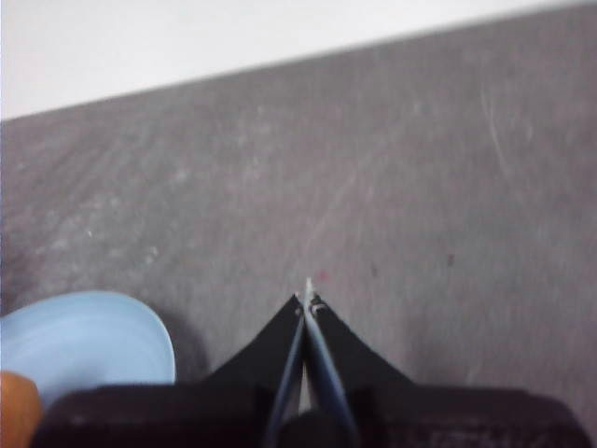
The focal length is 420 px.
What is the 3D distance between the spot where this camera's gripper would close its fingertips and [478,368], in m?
0.141

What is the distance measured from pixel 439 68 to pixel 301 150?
0.233 meters

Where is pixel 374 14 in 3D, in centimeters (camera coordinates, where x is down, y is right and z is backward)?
(-33.8, 11.1, -68.6)

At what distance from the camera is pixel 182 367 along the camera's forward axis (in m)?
0.270

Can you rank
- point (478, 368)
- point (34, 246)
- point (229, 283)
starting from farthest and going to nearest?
point (34, 246), point (229, 283), point (478, 368)

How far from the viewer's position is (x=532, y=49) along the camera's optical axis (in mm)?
529

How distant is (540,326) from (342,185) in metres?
0.201

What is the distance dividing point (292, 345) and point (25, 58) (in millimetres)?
851

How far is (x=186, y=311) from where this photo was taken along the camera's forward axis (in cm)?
30.6

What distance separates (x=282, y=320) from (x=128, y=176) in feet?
1.456

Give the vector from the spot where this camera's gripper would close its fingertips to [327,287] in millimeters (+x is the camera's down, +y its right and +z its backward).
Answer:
(20, 15, -159)

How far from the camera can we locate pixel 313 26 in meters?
0.698

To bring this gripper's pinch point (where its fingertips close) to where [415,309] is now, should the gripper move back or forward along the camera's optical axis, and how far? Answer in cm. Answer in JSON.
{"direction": "forward", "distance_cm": 13.0}

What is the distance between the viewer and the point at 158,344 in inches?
10.60

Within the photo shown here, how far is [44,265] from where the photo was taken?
388mm

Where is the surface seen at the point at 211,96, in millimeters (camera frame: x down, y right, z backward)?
(-195, -146, -651)

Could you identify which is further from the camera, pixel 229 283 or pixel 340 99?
pixel 340 99

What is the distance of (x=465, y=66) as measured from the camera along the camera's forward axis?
1.742ft

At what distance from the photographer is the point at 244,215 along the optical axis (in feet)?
1.259

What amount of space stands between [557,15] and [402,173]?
1.433 ft

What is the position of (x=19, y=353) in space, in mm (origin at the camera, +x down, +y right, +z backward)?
(93, -204, -299)

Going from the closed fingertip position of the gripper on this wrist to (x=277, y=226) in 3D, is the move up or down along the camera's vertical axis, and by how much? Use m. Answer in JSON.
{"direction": "up", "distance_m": 0.023}

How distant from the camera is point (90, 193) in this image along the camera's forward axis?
47.9 centimetres

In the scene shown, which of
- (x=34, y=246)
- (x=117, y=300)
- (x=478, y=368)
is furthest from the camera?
(x=34, y=246)

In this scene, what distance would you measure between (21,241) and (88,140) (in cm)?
23.1

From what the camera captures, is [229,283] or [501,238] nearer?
[501,238]
